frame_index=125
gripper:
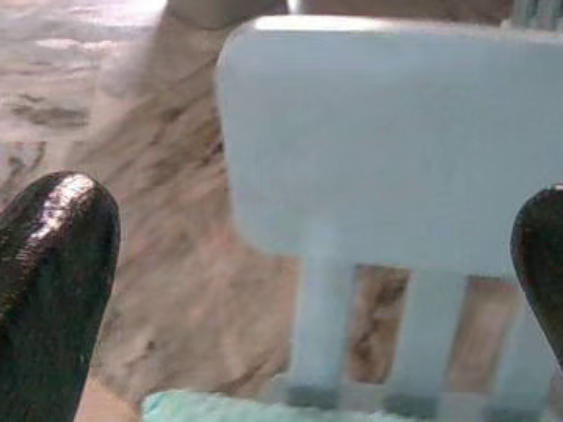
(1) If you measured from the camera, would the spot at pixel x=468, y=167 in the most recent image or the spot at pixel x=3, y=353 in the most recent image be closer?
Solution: The spot at pixel x=3, y=353 in the most recent image.
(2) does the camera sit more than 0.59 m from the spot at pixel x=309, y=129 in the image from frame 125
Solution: No.
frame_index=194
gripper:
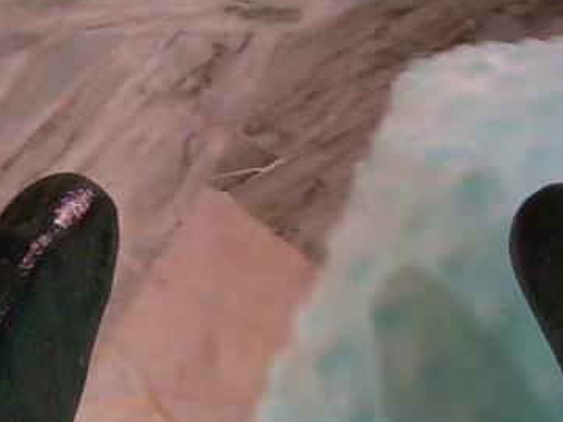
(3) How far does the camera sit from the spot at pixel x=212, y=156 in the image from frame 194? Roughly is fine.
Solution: 0.90 m.
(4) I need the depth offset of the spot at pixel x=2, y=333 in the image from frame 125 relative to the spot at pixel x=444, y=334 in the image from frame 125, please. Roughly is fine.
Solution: -0.48 m.
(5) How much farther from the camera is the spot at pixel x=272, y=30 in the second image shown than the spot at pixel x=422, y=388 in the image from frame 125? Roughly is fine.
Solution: 0.62 m.
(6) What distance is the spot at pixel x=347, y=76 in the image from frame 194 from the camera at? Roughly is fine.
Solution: 1.03 m.
